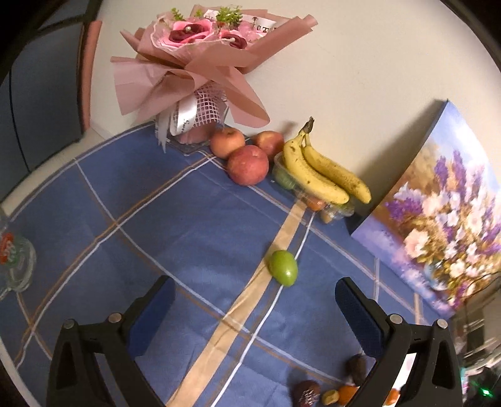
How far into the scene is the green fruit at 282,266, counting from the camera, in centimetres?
about 25.3 centimetres
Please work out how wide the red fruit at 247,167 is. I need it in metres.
about 0.076 metres
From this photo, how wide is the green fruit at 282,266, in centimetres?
about 4.9 centimetres
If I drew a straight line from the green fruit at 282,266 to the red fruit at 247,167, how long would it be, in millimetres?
about 177 millimetres
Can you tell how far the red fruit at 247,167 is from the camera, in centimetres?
about 32.5 centimetres
